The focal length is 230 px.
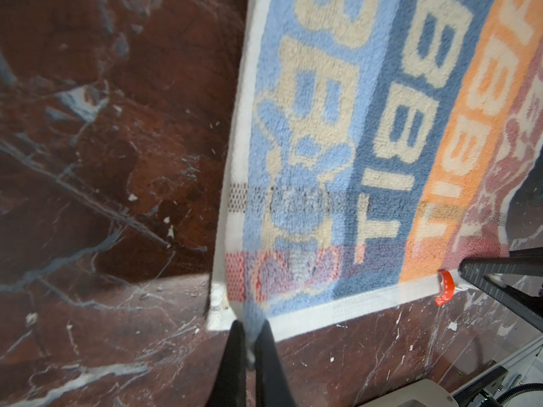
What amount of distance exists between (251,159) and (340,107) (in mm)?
46

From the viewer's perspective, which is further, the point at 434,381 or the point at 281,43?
the point at 434,381

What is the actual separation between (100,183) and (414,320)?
27.7cm

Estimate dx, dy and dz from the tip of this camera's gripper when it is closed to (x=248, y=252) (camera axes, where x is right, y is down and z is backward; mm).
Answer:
(-1, -30, -10)

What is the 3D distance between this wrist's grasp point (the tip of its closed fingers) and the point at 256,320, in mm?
11

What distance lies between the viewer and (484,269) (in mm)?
205

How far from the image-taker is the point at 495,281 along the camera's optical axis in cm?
20.9

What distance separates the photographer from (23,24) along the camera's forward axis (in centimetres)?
5.8

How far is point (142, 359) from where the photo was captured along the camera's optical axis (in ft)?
0.357

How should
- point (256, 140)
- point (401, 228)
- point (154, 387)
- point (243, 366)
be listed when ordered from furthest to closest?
point (401, 228)
point (154, 387)
point (256, 140)
point (243, 366)

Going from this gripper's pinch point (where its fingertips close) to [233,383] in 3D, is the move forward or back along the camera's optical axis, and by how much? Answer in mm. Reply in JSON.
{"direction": "back", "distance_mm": 32}

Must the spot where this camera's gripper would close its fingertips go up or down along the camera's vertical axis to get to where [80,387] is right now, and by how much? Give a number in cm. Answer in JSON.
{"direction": "down", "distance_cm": 2.9}

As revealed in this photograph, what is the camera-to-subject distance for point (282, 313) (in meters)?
0.123

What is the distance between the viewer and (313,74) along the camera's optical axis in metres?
0.095

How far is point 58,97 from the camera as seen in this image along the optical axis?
0.066m

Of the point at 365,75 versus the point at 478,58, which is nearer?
the point at 365,75

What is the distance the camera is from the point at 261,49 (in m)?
0.085

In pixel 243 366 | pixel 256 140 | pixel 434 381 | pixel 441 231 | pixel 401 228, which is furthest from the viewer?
pixel 434 381

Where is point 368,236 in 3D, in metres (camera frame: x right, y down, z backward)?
(0.055, 0.018, -0.137)

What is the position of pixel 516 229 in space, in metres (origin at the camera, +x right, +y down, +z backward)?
(0.262, 0.026, -0.272)

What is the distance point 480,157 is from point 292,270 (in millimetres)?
155

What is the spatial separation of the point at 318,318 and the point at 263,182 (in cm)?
8.9

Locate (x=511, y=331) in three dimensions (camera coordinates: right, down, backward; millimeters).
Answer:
(393, 198, -416)

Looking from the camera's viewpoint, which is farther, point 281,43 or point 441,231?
point 441,231

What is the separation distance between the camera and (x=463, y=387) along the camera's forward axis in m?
0.394

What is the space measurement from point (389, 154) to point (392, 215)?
36 millimetres

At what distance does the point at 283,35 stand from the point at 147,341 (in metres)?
0.140
